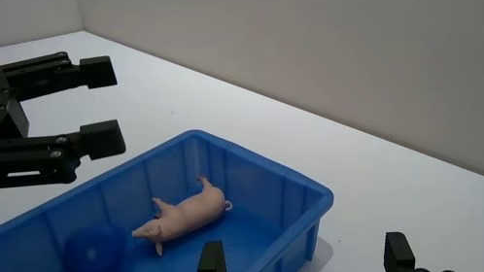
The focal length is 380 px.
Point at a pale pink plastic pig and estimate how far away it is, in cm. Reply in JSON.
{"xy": [186, 214], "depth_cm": 36.1}
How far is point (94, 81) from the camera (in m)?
0.254
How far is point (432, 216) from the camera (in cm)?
42.7
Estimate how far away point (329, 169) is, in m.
0.489
